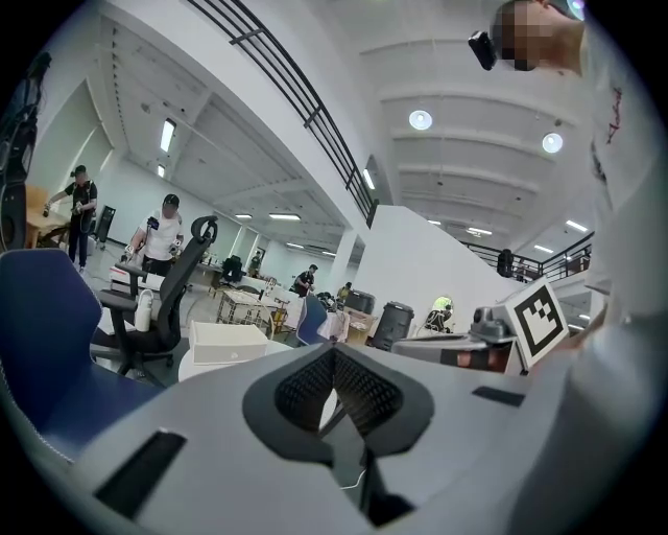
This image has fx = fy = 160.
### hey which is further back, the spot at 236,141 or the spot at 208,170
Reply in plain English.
Farther: the spot at 208,170

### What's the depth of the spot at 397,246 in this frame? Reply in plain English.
The spot at 397,246 sits about 12.8 ft away.

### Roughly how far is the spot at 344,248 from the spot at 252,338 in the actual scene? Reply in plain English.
Around 10.3 ft, point to point.

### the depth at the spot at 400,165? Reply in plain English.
Estimated at 16.7 ft.

